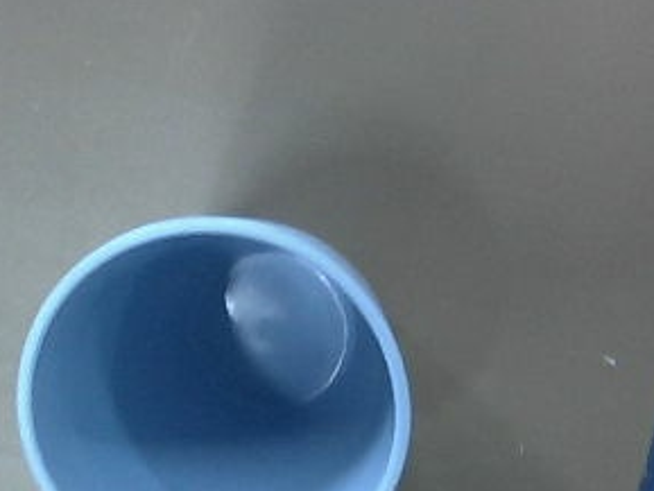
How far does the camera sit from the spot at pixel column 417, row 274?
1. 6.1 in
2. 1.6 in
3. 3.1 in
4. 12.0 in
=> 4. 12.0 in
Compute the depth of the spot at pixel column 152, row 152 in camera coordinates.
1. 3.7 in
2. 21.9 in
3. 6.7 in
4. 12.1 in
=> 4. 12.1 in
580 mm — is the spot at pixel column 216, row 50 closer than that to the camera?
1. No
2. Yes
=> 2. Yes
